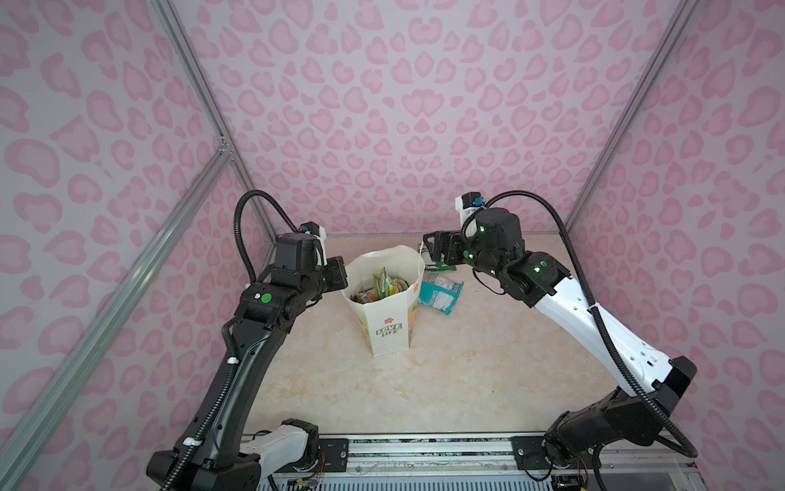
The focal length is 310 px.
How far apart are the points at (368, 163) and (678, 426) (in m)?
1.14
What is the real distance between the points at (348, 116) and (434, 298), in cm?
62.0
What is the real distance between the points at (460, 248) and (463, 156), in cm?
51.8
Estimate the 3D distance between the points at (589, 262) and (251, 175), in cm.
125.1
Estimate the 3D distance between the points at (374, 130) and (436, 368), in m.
0.74
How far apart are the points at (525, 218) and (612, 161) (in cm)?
33.0
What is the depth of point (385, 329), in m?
0.83
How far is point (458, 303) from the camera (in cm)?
102.6
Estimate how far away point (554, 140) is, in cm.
97.4
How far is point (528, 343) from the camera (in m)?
0.94
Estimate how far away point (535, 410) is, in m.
0.83
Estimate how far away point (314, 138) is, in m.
0.96
